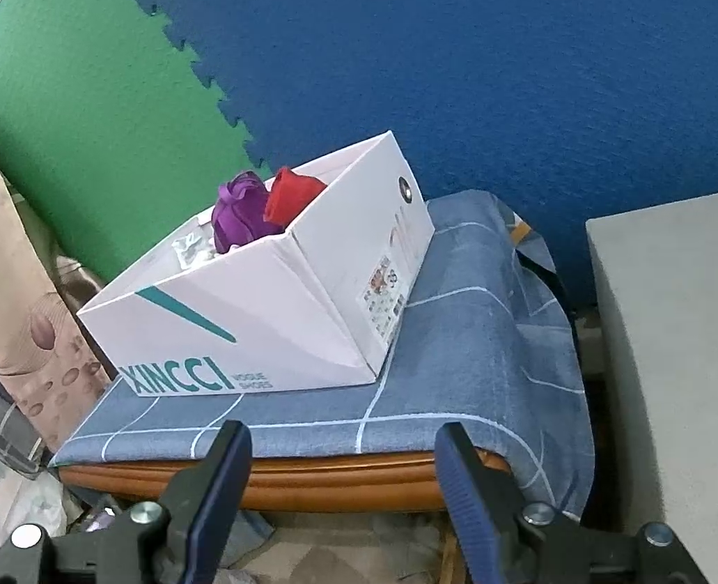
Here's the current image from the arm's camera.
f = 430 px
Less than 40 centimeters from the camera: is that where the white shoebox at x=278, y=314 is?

yes

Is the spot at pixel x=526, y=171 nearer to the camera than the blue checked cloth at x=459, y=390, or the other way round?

Pretty sure it's the blue checked cloth at x=459, y=390.

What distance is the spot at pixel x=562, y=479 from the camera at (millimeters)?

The depth is 265 millimeters.

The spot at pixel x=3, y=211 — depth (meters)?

0.672 meters or so.

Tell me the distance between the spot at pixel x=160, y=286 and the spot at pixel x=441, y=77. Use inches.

It's about 15.5 inches.

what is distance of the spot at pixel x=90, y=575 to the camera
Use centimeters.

That's 5.7 centimeters.

